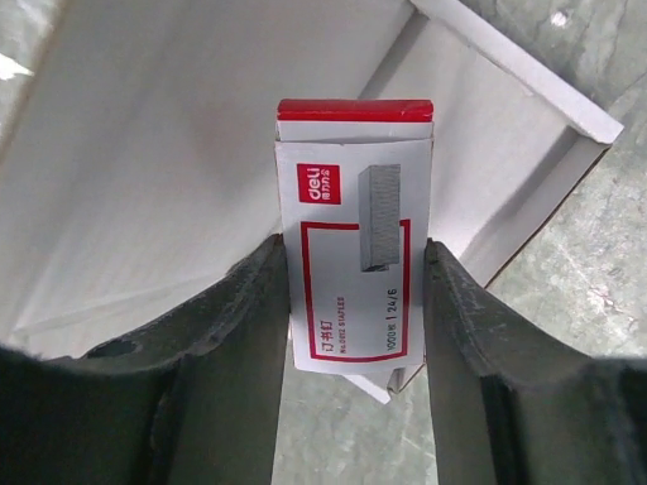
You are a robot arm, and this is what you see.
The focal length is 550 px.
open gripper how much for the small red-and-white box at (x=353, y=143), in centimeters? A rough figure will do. I'd put it at 3 cm.
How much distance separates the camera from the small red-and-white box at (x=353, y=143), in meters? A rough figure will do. Around 0.12 m.
